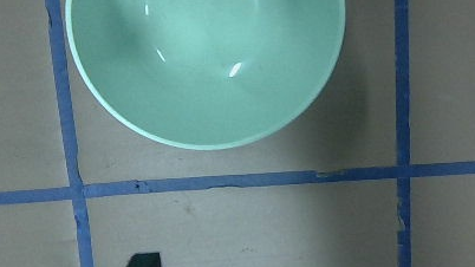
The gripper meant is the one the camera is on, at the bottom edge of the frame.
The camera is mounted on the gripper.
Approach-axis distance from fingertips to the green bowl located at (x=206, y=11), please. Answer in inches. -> About 8.7in along the axis.
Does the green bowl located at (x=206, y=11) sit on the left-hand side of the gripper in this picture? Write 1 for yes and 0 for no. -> 1
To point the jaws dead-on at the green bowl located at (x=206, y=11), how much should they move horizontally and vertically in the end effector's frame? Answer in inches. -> Shift 2.6in to the left and 2.8in up.
